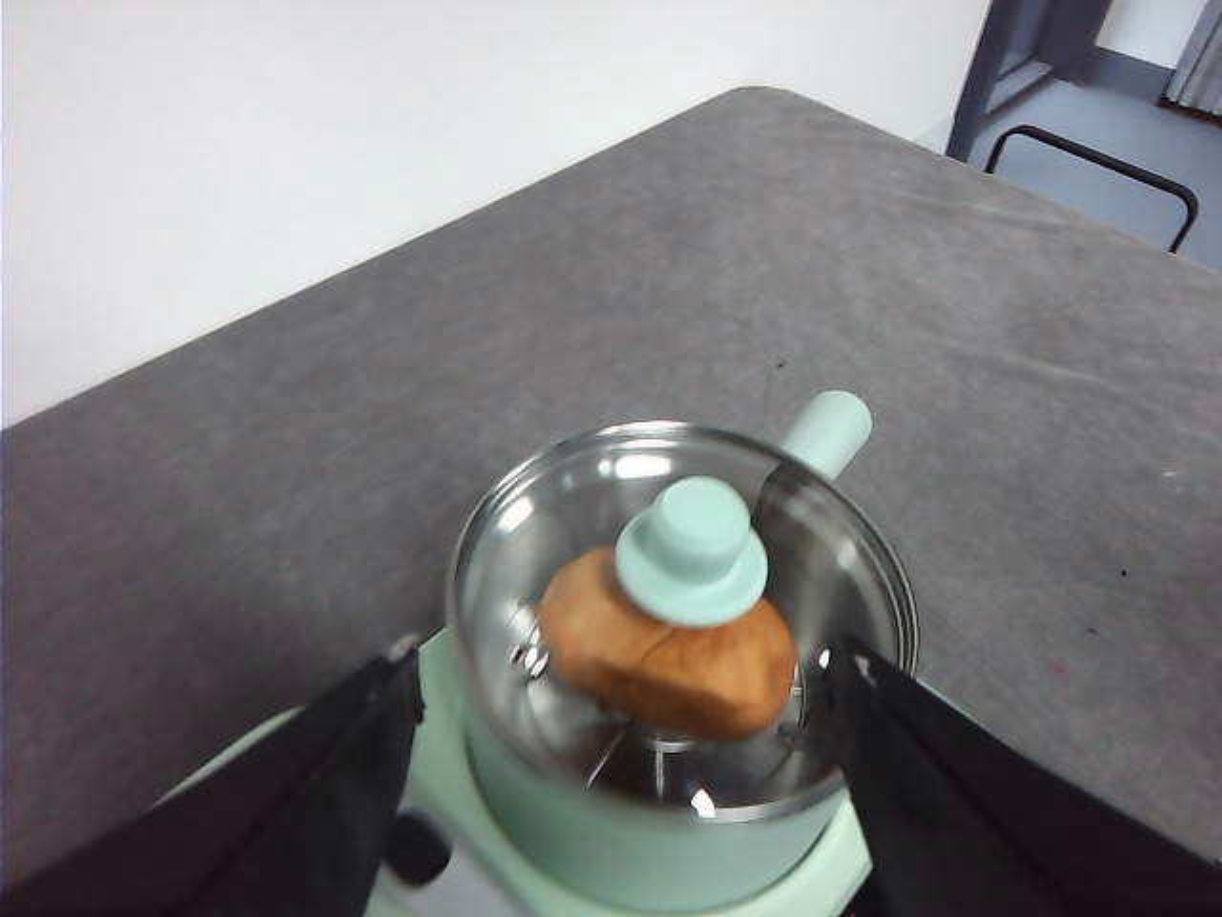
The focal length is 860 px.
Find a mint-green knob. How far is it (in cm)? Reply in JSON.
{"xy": [690, 554], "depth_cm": 26.6}
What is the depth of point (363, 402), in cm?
55.0
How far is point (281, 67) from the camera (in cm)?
53.0
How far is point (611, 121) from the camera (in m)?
0.78
